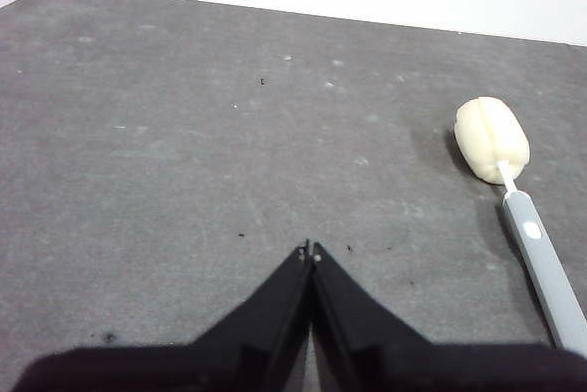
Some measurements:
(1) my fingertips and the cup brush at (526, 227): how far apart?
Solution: 9.3 inches
